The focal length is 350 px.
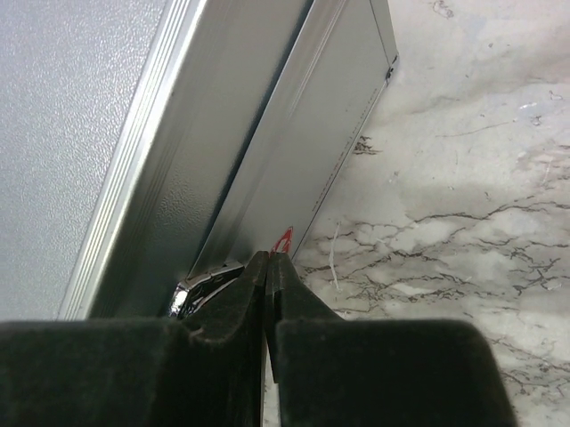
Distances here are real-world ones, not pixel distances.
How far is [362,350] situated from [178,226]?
6.5 centimetres

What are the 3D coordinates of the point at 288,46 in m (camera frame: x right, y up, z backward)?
(0.000, 0.042, -0.087)

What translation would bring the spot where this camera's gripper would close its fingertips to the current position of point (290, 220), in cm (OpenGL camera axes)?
(0.9, 1.6, -1.8)

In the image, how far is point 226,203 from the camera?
100 millimetres

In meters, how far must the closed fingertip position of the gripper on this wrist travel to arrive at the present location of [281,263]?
0.02

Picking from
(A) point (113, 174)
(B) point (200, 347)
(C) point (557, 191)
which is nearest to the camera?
(B) point (200, 347)

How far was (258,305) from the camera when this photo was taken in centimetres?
9.1

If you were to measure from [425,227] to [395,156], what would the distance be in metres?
0.04

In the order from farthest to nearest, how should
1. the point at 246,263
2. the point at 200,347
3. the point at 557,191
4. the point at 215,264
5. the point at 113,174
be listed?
1. the point at 557,191
2. the point at 246,263
3. the point at 215,264
4. the point at 113,174
5. the point at 200,347

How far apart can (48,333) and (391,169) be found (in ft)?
0.63

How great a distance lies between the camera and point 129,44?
0.217 ft

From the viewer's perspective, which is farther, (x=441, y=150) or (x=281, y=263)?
(x=441, y=150)

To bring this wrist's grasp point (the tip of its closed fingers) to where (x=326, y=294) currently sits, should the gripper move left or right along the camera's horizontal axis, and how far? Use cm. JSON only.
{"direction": "right", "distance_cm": 3.2}

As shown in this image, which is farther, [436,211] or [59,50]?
[436,211]

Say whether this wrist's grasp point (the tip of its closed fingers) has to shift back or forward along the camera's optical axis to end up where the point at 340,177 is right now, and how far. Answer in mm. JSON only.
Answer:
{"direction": "forward", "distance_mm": 65}

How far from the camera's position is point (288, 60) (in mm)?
88

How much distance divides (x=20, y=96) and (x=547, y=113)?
215 millimetres

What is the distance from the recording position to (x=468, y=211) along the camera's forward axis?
0.19 metres

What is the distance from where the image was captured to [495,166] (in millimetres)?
183

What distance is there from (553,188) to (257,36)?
0.573ft

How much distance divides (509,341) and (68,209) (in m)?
0.21

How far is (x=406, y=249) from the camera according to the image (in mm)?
203

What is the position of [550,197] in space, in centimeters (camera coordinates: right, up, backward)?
(13.4, 0.9, -17.6)

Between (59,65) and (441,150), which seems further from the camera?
(441,150)

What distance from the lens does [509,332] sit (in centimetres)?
18.7

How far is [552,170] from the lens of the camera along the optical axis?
17.4 centimetres

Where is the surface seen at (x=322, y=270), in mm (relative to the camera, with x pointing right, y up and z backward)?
(23, -35, -223)
